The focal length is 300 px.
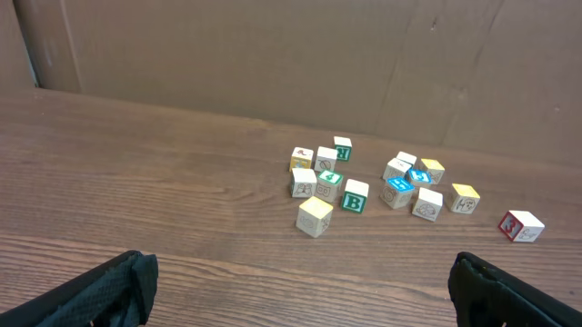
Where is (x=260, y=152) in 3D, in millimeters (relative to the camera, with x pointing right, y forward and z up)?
(-53, 502, 20)

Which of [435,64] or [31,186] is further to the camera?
[435,64]

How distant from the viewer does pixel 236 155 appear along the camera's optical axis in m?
0.479

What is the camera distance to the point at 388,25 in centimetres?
52.6

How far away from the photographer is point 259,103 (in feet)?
2.041

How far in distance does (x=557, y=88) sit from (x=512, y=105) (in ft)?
0.266

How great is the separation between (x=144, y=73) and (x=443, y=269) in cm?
63.7

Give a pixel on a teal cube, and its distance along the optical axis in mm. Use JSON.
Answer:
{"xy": [329, 184], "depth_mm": 394}

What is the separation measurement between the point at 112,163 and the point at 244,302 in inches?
11.41

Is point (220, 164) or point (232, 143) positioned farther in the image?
point (232, 143)

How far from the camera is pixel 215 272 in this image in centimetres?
28.4

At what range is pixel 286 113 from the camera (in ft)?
2.057

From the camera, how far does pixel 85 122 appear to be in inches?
20.13

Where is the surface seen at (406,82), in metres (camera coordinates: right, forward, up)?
(0.222, 0.574, 0.160)

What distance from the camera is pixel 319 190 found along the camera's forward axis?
1.318 feet

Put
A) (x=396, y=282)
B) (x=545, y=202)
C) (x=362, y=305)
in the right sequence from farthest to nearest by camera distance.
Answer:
(x=545, y=202)
(x=396, y=282)
(x=362, y=305)

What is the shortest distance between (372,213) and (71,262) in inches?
13.35

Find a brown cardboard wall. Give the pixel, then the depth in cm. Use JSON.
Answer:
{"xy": [272, 54], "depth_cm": 57.0}

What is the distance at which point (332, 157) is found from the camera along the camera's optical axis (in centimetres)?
45.6
